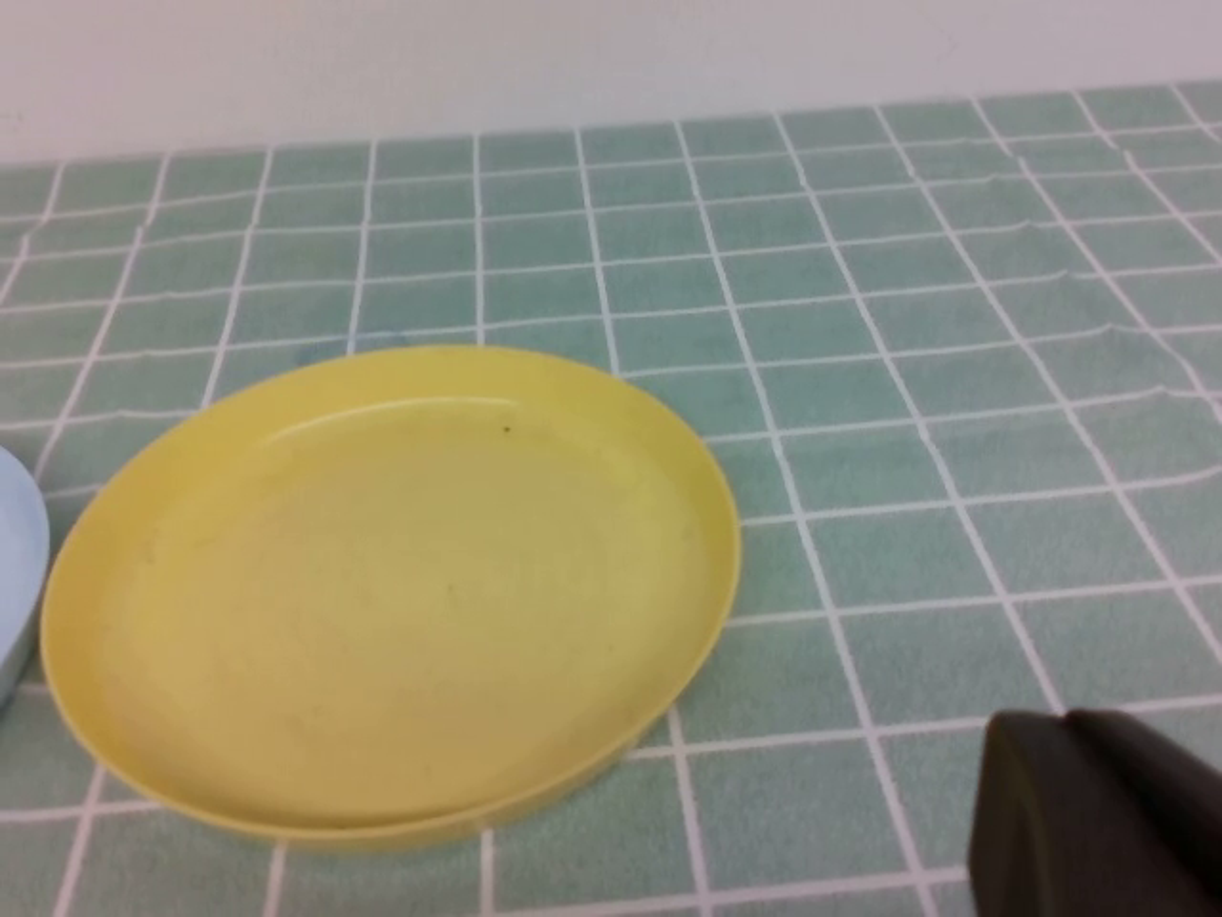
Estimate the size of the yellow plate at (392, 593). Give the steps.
Actual span ≈ 18.6 cm
Opposite edges: (46, 669), (737, 530)
Apparent span = √((737 − 46)² + (669 − 530)²) = 705 px
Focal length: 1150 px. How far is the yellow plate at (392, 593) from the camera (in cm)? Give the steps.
Depth = focal length × actual span ÷ apparent span = 1150 × 18.6 ÷ 705 = 30.3 cm
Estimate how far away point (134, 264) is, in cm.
48.8
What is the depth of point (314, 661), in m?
0.313
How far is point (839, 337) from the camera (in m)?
0.429
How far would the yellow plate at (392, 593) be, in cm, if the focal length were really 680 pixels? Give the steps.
Depth = focal length × actual span ÷ apparent span = 680 × 18.6 ÷ 705 = 17.9 cm
